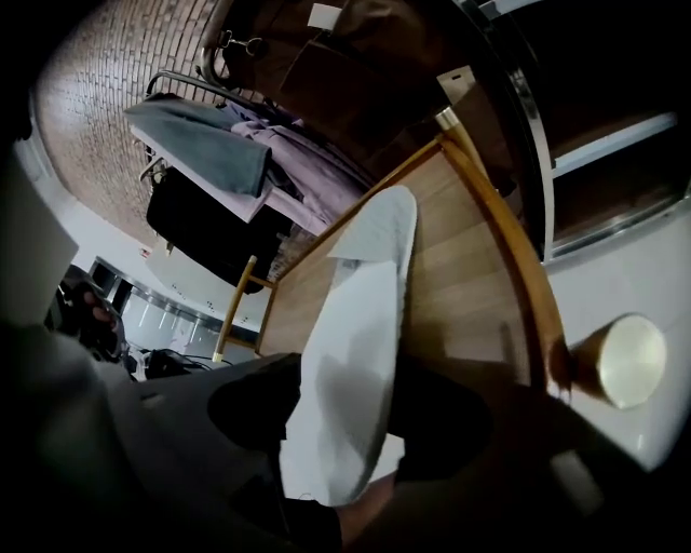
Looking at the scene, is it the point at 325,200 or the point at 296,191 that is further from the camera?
the point at 296,191

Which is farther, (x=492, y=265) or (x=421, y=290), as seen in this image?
(x=421, y=290)

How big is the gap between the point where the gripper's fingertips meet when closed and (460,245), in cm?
12.7

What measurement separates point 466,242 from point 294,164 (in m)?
0.398

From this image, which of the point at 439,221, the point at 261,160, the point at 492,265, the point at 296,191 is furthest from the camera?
the point at 296,191

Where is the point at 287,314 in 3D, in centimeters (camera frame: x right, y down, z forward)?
(-15.0, 9.6, 39.2)

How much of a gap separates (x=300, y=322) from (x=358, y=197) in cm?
32.8

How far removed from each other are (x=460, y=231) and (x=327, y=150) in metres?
0.432

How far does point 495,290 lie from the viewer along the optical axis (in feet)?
0.279

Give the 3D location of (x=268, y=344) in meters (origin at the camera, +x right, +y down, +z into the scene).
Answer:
(-0.230, 0.196, 0.430)

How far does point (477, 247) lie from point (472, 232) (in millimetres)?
15

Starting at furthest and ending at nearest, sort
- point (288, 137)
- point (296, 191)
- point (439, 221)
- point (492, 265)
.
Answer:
1. point (296, 191)
2. point (288, 137)
3. point (439, 221)
4. point (492, 265)

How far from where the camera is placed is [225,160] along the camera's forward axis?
0.772ft

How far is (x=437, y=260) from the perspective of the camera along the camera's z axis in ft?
0.426

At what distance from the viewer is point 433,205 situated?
0.502 feet

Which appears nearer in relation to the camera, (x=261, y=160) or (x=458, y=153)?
(x=458, y=153)

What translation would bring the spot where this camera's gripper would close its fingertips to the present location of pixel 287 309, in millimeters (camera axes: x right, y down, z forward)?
(-149, 32, 303)

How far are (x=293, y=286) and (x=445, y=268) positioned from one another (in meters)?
0.399

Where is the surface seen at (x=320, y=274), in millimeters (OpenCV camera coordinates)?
(-55, -4, 329)

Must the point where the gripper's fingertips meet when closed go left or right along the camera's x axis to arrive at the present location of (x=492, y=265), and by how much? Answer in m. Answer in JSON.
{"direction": "right", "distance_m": 0.108}

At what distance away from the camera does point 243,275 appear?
1.771ft

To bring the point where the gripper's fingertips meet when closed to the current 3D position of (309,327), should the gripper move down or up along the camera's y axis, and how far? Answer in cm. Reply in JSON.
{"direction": "down", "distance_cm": 3.8}

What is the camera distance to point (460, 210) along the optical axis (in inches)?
4.91

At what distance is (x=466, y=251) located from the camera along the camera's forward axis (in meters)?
0.110

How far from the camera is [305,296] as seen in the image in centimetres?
35.2

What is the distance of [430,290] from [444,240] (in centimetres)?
4.7

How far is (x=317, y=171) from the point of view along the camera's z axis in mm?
353
